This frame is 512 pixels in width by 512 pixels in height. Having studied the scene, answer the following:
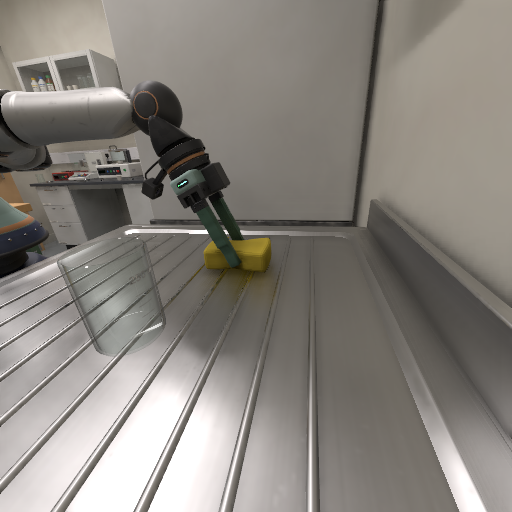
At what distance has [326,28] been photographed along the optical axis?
55.1 centimetres

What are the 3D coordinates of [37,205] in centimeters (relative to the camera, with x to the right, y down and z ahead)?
(-299.6, -69.2, 323.0)

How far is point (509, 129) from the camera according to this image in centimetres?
17.5

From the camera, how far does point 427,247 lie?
0.838 feet

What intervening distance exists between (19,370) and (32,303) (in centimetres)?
13.9

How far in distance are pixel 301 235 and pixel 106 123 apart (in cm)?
37.6

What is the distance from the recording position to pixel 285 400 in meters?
0.18

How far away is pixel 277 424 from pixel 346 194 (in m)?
0.66

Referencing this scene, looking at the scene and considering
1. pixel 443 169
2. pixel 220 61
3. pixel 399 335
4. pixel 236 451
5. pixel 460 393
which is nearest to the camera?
pixel 236 451

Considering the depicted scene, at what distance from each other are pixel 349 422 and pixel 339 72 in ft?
2.35

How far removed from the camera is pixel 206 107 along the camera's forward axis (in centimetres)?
67.4

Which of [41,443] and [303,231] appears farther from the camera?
[303,231]

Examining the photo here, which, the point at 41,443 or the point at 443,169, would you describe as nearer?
the point at 41,443

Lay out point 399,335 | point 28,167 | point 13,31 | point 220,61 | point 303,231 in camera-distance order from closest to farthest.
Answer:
point 399,335, point 303,231, point 28,167, point 220,61, point 13,31

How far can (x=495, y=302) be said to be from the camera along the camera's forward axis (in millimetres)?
165

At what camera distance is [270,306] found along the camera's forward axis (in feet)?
0.93

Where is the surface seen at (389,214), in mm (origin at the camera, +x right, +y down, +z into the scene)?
(215, -67, 379)

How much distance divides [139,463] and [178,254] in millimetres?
337

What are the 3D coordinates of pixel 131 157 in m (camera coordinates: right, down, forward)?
(-1.567, -1.240, 2.965)

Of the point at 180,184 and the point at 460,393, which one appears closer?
the point at 460,393

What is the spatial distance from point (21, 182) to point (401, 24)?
424.1 centimetres

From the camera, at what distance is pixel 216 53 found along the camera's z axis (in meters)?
0.62

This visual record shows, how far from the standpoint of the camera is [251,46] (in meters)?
0.59
